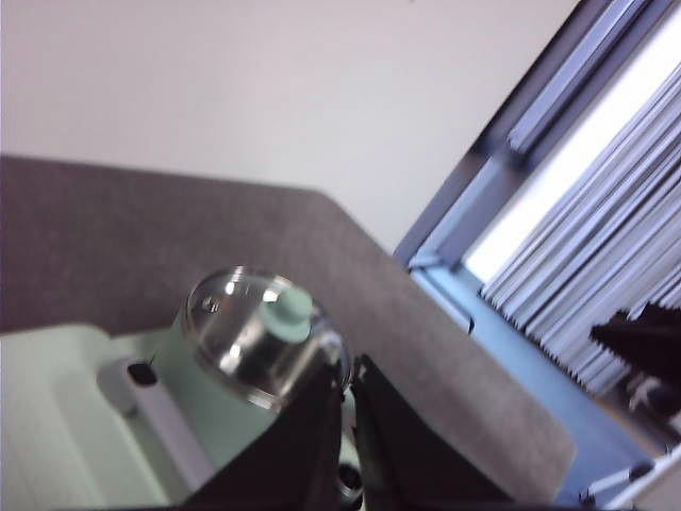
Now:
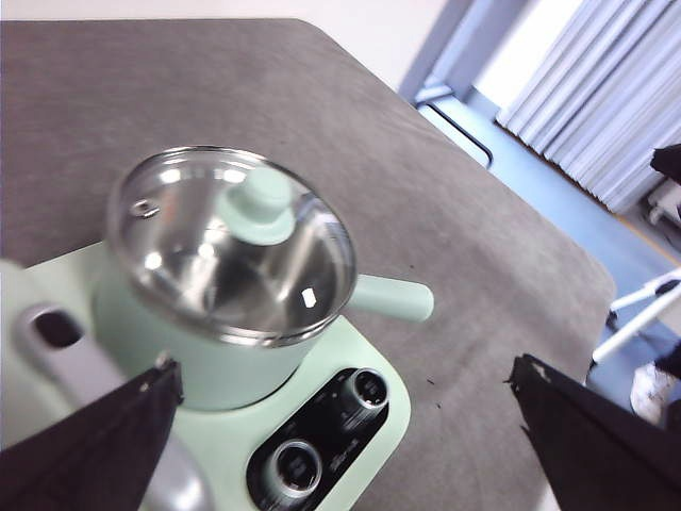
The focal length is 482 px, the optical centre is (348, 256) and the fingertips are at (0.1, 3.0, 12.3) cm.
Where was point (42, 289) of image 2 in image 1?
[120, 352]
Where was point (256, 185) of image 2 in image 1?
[289, 299]
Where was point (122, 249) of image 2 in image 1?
[194, 328]
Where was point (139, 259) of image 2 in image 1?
[203, 337]
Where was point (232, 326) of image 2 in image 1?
[261, 389]
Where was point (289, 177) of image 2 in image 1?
[311, 299]
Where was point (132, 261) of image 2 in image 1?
[199, 337]
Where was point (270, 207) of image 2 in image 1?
[296, 315]
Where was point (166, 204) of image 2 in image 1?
[225, 305]
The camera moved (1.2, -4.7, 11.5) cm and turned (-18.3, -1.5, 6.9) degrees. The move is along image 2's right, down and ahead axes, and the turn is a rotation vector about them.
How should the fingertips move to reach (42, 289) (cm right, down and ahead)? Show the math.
Match in image 1: (120, 352)
Lens distortion: small
With the camera's turn undone = (120, 352) rotated by (18.3, 1.5, -6.9) degrees = (143, 222)
Disparity in x = 143 - 42 = 101 px
Pixels from centre = 143 - 348 = -205 px
Depth = (focal length * move right - pixels from centre * move ahead) / disparity = (482 * 1.2 - (-205) * 11.5) / 101 = (578.4 - (-2357.5)) / 101 = 2935.9 / 101 = 29.1 cm
Right of the camera = (x - centre x) * depth / focal length = (42 - 348) * 29.1 / 482 = -18.5 cm
Down from the camera = (y - centre y) * depth / focal length = (289 - 256) * 29.1 / 482 = 2.0 cm
From the fingertips = (right, down, depth) - fingertips = (-18.5, 2.0, 29.1) - (0.1, 3.0, 12.3) = (-18.6, -1.0, 16.8) cm
Between the fingers? no
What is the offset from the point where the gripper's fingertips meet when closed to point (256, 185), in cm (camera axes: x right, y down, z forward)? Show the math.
Match in image 1: (289, 299)
Lens distortion: small
With the camera's turn undone = (289, 299) rotated by (18.3, 1.5, -6.9) degrees = (297, 150)
Disparity in x = 297 - 256 = 41 px
Pixels from centre = 297 - 348 = -51 px
Depth = (focal length * move right - pixels from centre * move ahead) / disparity = (482 * 1.2 - (-51) * 11.5) / 41 = (578.4 - (-586.5)) / 41 = 1164.9 / 41 = 28.4 cm
Right of the camera = (x - centre x) * depth / focal length = (256 - 348) * 28.4 / 482 = -5.4 cm
Down from the camera = (y - centre y) * depth / focal length = (185 - 256) * 28.4 / 482 = -4.2 cm
From the fingertips = (right, down, depth) - fingertips = (-5.4, -4.2, 28.4) - (0.1, 3.0, 12.3) = (-5.5, -7.2, 16.1) cm
Between the fingers? no
